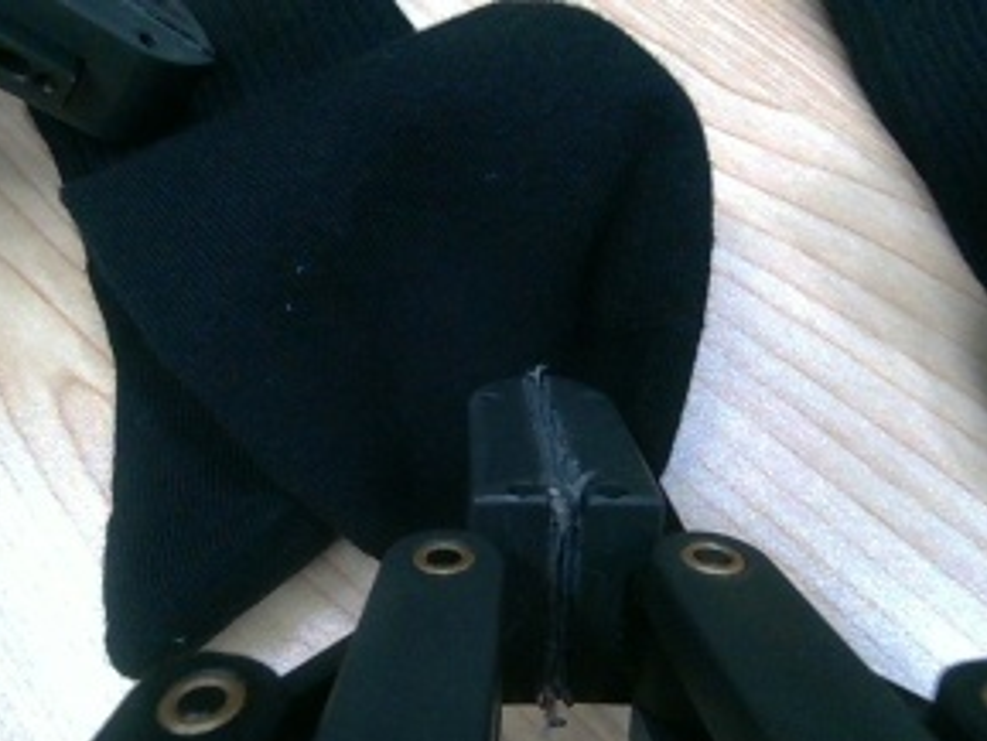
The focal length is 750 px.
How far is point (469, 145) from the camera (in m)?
0.114
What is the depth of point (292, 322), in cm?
11.0
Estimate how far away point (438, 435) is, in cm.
9.7
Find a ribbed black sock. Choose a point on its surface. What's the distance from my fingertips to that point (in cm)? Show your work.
Where the fingertips would meet: pixel (518, 452), depth ≈ 11.2 cm
Ribbed black sock: pixel (414, 230), depth ≈ 11.6 cm
Forward = object depth - fingertip depth = 11.6 - 11.2 = 0.4 cm
Right of the fingertips ≈ -1.6 cm
Down from the fingertips ≈ -3.4 cm
Distance = sqrt(forward^2 + right^2 + down^2) = sqrt(0.4^2 + (-1.6)^2 + (-3.4)^2) = 3.8 cm
